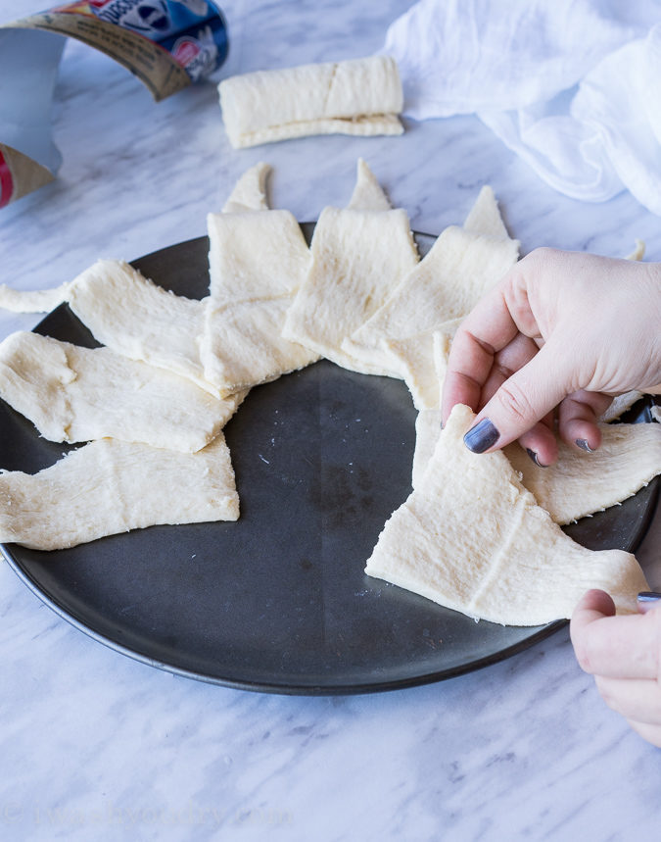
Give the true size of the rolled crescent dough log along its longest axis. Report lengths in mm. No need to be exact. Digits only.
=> 125
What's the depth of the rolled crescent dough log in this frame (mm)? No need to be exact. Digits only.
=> 904
